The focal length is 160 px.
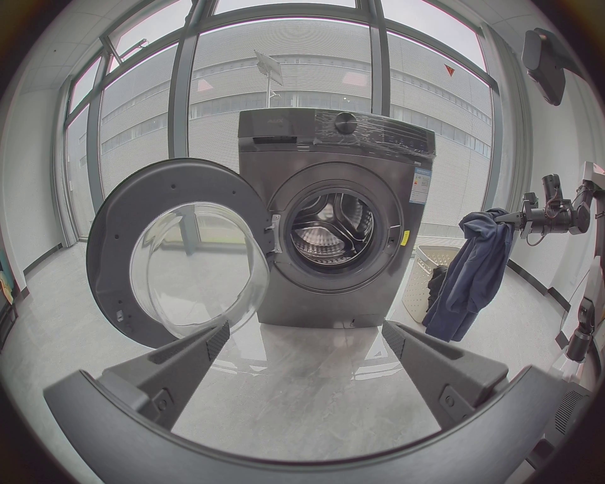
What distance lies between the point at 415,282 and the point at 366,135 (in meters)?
0.735

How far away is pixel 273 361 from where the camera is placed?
550mm

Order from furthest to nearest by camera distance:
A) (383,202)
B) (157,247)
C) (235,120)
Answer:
1. (235,120)
2. (383,202)
3. (157,247)

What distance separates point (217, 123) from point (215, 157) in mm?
265

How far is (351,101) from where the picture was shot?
91.2 cm

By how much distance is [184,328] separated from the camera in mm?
277

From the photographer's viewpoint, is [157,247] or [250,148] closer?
[157,247]

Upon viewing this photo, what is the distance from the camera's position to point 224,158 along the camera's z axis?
3.569 ft

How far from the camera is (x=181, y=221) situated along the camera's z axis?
25.3 cm

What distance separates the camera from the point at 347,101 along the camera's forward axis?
91.2cm

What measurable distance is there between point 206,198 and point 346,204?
0.595 m

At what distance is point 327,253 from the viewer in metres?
0.802

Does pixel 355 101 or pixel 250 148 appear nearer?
pixel 250 148

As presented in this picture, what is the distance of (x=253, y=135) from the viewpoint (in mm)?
380

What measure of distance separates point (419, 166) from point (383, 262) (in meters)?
0.337

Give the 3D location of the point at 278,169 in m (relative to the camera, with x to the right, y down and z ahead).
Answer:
(-0.066, -0.199, 0.429)

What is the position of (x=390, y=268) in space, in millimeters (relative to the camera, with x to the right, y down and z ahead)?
(322, 100, 546)

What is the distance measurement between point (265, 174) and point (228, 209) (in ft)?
0.542

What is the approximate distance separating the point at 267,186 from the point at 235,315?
35.3 cm

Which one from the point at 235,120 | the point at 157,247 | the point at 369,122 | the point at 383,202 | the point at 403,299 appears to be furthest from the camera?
the point at 235,120

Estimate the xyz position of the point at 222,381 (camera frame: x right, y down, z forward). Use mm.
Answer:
(-290, 513, 447)

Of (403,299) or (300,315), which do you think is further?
(403,299)

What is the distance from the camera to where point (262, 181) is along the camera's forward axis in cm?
44.5
